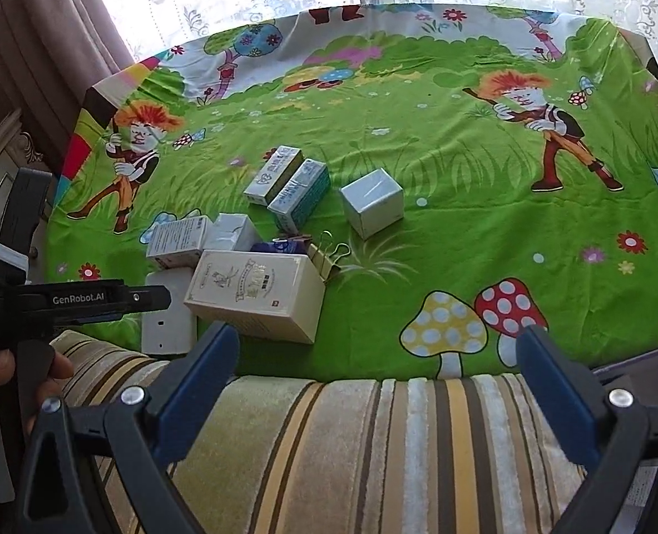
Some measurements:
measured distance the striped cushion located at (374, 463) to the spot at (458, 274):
0.172 metres
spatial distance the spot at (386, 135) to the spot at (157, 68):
0.504 metres
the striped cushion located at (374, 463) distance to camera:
0.146 metres
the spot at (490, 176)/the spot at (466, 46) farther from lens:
the spot at (466, 46)
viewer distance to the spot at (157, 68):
0.534 metres
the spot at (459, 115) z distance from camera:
0.369 metres
